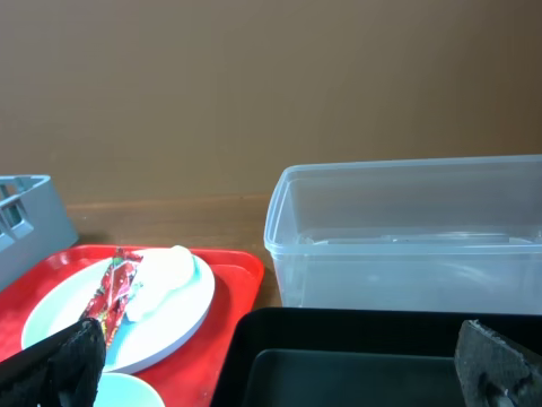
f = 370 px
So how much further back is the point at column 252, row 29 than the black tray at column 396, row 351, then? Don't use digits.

twenty-three centimetres

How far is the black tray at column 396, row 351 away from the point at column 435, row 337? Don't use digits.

three centimetres

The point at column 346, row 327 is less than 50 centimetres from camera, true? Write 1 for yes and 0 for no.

1

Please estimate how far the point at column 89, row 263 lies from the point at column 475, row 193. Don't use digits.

forty-nine centimetres

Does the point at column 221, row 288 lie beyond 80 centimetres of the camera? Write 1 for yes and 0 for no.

0

